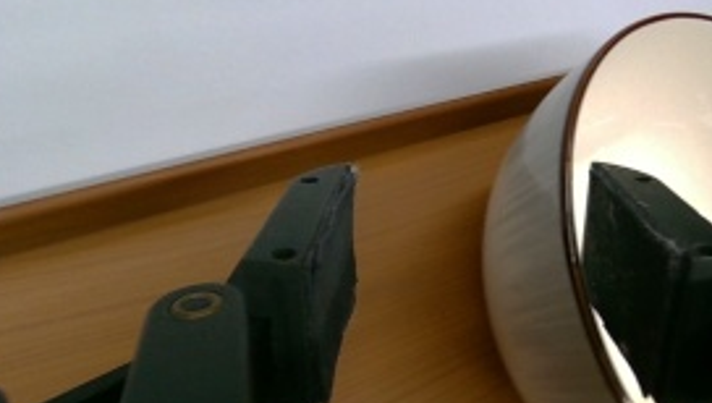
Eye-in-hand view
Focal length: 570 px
How much depth separates pixel (x=239, y=344) from pixel (x=134, y=64)? [cm]
Depth difference is 7.6 centimetres.
Report the depth value at pixel (x=126, y=247). [cm]
12.9 centimetres, roughly.
Has pixel (x=58, y=383) got more than 6 centimetres of space between it and the camera? Yes or no?
yes
Pixel (x=247, y=239) or pixel (x=318, y=32): which one is nearer the camera?
pixel (x=247, y=239)
What's the length of the vector from pixel (x=239, y=344) to pixel (x=247, y=239)? [cm]
They're about 7.2 centimetres apart.
Please tell me the depth of pixel (x=459, y=399) as seen from the camera. [cm]
Close to 14.5 centimetres.
Please estimate how far pixel (x=58, y=383) lies from pixel (x=126, y=247). [cm]
About 2.9 centimetres, straight-line.
